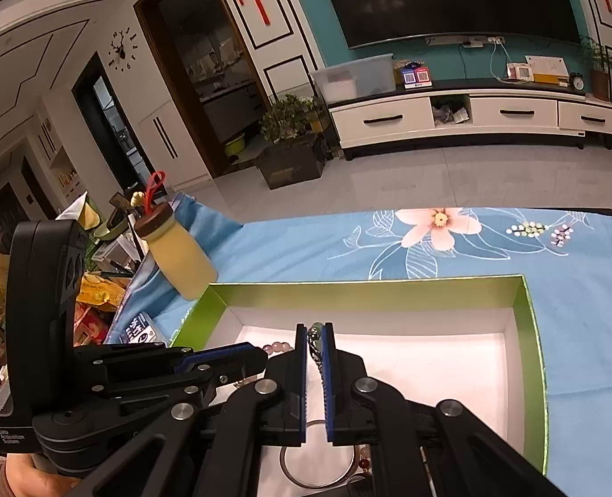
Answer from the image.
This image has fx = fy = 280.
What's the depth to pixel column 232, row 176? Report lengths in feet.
8
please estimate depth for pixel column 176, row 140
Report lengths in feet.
8
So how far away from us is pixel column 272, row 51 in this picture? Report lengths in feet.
5
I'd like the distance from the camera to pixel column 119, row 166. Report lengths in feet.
10
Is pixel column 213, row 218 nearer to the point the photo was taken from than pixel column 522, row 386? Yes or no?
No
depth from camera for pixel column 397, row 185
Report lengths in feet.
4
